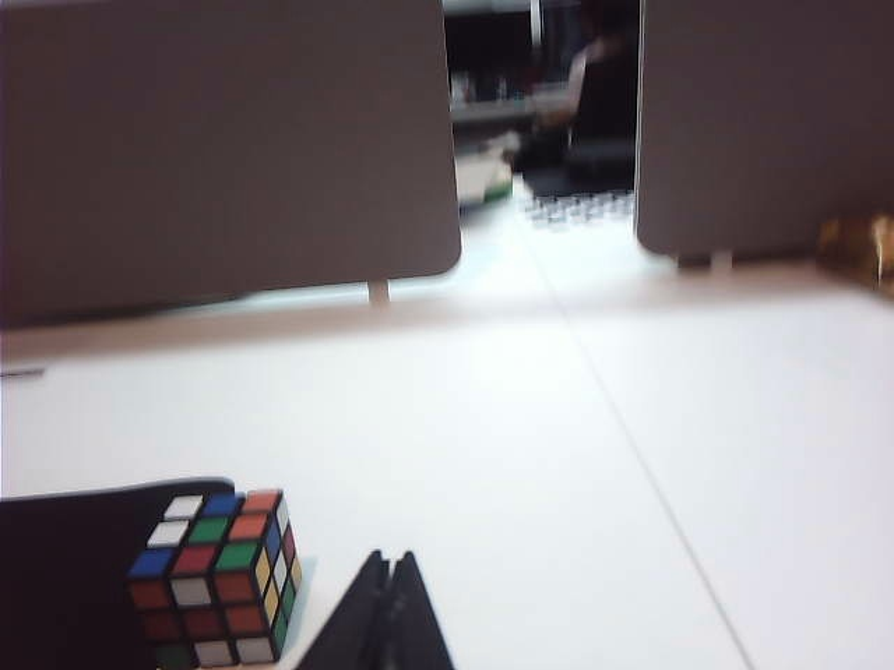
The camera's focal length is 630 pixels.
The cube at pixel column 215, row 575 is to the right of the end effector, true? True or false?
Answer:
False
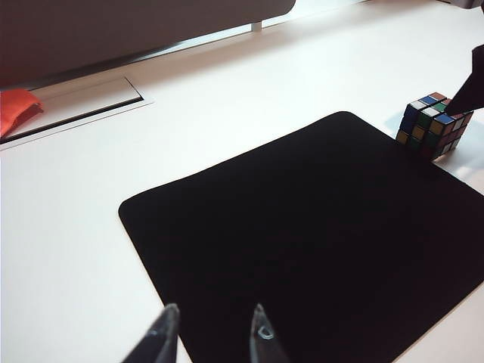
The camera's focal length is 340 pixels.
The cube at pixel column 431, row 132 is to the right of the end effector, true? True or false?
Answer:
True
